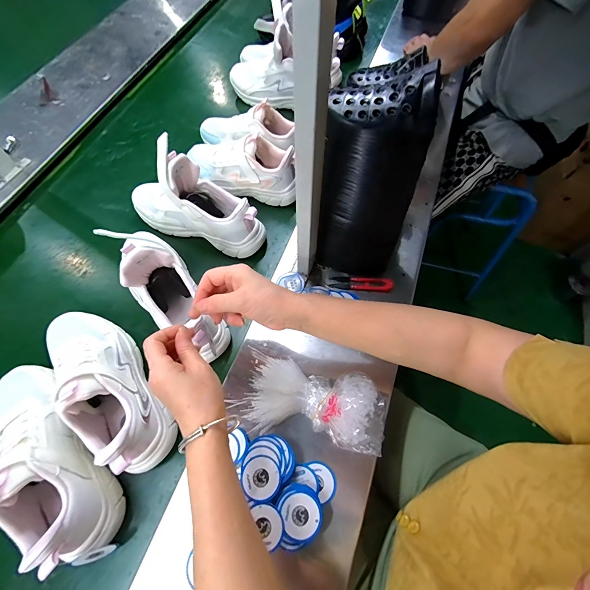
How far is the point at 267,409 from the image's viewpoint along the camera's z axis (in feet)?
1.382

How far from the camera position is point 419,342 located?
13.37 inches

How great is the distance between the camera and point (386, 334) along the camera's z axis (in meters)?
0.350

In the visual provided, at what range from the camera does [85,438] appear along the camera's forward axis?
365 millimetres

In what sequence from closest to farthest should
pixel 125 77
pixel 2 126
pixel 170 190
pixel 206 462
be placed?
1. pixel 206 462
2. pixel 170 190
3. pixel 2 126
4. pixel 125 77

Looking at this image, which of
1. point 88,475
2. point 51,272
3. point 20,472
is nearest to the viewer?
point 20,472

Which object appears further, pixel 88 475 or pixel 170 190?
pixel 170 190

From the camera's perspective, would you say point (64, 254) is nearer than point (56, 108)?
Yes

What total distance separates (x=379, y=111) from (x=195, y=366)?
350 mm

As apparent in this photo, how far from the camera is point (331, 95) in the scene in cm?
36.6

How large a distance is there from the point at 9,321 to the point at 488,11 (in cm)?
96.4

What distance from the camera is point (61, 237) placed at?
1.988 feet

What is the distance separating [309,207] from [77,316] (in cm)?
40.2

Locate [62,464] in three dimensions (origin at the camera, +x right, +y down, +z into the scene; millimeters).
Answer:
(-272, 199, 356)

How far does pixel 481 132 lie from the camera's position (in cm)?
72.0

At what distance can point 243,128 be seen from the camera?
607 mm

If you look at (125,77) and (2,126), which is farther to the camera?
(125,77)

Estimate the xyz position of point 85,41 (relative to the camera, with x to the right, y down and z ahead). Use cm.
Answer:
(-57.0, -68.9, 82.6)

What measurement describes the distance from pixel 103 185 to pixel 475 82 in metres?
0.922

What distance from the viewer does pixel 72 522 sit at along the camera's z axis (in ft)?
1.106

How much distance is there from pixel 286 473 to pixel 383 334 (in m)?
0.206

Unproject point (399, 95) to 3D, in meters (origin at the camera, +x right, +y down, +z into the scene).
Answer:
(0.116, -0.222, 0.338)

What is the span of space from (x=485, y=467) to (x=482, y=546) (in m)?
0.062
